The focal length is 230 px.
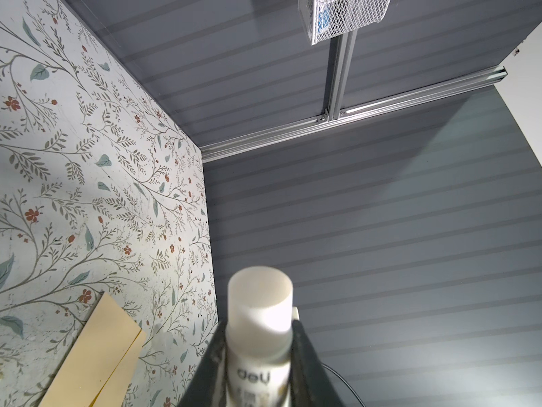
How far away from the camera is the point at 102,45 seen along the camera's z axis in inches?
15.04

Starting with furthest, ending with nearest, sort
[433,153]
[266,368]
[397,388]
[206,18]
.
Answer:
1. [433,153]
2. [397,388]
3. [206,18]
4. [266,368]

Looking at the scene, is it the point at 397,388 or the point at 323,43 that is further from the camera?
the point at 397,388

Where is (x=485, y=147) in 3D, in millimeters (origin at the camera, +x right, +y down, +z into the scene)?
(602, -149, 679)

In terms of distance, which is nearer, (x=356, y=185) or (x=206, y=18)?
(x=206, y=18)

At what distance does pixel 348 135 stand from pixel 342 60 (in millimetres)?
252

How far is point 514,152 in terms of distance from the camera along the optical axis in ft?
2.179

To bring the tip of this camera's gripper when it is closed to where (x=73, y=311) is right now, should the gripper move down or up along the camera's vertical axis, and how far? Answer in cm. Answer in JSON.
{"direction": "down", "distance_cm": 6.5}

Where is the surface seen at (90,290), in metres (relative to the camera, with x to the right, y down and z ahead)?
(-0.229, 0.103, 0.276)

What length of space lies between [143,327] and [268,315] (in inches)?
14.86

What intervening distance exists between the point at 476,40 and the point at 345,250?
0.585 metres

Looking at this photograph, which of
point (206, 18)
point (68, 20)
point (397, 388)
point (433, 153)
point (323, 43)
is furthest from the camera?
point (433, 153)

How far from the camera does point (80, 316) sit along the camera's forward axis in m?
0.257

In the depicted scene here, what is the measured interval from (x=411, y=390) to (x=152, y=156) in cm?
78.4

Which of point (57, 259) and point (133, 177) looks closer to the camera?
point (57, 259)

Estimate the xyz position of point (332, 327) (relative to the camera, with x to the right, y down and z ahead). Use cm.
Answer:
(16.1, 31.0, 62.1)

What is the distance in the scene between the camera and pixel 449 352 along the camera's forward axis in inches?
22.58

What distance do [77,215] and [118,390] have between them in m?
0.218

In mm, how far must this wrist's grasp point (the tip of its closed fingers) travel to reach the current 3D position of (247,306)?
30

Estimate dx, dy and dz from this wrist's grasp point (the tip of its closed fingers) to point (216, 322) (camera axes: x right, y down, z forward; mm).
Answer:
(-144, 253, 524)

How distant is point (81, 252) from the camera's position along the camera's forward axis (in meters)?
0.273

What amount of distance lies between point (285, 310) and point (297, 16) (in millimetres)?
528

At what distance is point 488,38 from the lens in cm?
59.3

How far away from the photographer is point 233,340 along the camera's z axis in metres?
0.076

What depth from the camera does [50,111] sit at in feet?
0.877

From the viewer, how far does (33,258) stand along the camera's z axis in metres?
0.220

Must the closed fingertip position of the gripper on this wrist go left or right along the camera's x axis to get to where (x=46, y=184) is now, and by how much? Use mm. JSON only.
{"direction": "left", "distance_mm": 252}
